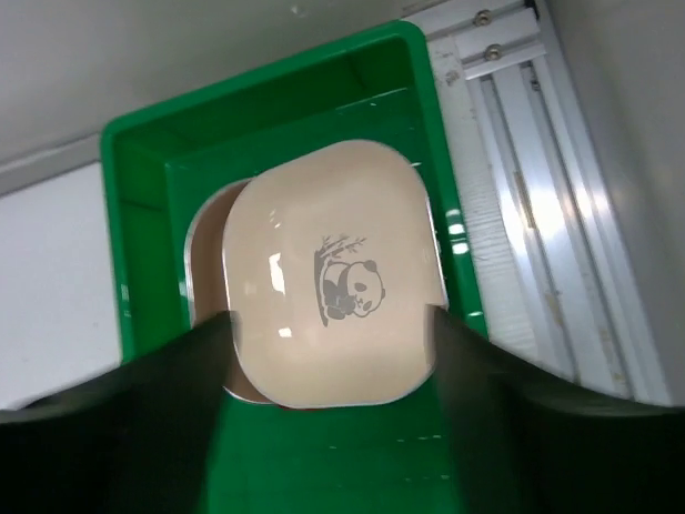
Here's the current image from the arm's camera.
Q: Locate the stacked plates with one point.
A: <205, 258>
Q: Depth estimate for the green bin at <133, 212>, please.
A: 13.1 inches
